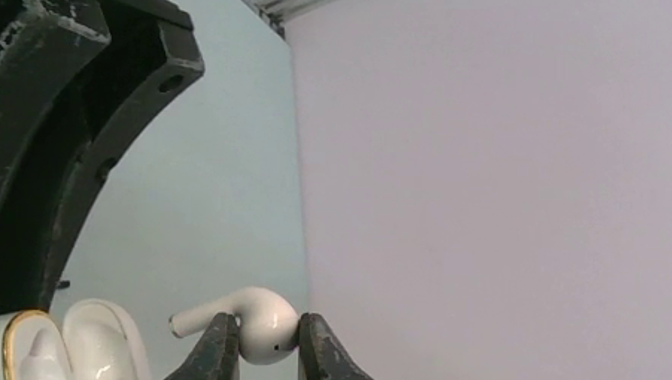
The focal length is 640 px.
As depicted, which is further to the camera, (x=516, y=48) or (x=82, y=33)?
(x=516, y=48)

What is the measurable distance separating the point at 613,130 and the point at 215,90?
457mm

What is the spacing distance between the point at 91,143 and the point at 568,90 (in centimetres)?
71.9

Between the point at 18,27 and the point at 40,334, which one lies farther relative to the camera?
the point at 40,334

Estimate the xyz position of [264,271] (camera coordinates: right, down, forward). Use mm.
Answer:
(-89, 101, 776)

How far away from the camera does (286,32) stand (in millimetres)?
1033

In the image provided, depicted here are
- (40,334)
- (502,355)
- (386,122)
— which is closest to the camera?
(40,334)

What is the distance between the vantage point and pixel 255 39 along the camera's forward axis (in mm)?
907

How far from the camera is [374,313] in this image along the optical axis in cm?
82.4

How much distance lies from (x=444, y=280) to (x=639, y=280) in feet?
0.69

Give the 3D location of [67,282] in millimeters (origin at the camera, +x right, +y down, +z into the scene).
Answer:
(-213, 73, 485)

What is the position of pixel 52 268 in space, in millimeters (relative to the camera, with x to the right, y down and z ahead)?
(-81, 22, 175)

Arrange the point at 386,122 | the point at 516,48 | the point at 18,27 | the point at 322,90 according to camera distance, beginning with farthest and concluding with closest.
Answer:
the point at 322,90 > the point at 386,122 > the point at 516,48 > the point at 18,27

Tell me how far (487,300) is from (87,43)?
0.69 meters

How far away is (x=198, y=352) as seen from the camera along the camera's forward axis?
111 millimetres

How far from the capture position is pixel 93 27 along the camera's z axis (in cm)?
13.2

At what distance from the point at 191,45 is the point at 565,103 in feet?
2.28

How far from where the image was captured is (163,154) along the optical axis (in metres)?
0.65

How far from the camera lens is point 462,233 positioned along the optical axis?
0.80 m

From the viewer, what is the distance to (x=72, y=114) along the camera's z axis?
167mm

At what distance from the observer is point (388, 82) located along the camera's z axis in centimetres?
91.6

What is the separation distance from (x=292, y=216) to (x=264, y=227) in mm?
82
